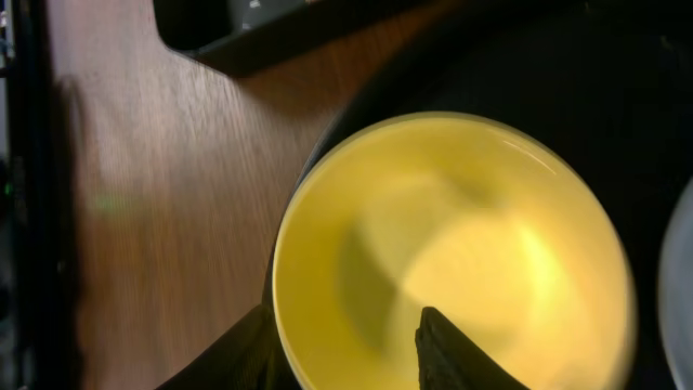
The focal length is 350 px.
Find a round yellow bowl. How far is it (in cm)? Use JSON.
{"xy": [488, 249], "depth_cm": 15.7}
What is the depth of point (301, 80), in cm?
20.5
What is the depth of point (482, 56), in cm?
17.8
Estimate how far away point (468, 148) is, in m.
0.13
